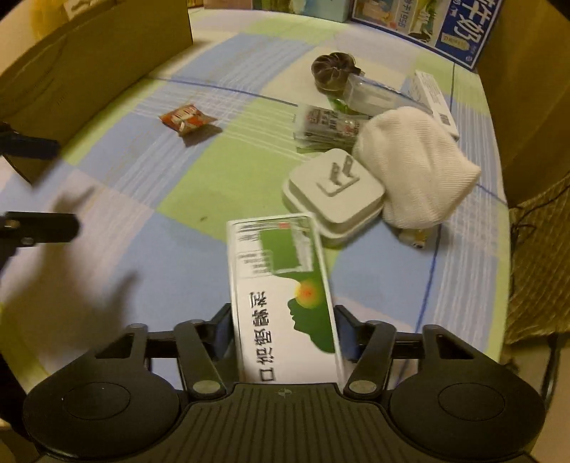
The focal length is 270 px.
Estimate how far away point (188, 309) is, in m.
0.173
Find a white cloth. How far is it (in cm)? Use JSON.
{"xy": [426, 176], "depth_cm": 14.9}
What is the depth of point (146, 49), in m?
0.274
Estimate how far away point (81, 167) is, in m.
0.223
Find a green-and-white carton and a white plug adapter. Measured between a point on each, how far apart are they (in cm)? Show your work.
Green-and-white carton: pixel (281, 306), depth ≈ 12.7 cm
White plug adapter: pixel (345, 198), depth ≈ 18.1 cm
Gap across the image ≈ 7.6 cm
Depth gap = 18.1 − 12.7 = 5.4 cm
Straight-line distance = √(gap across the image² + depth gap²) = √(7.6² + 5.4²) = 9.3 cm
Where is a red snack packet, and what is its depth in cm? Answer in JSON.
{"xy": [185, 119], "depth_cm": 22.7}
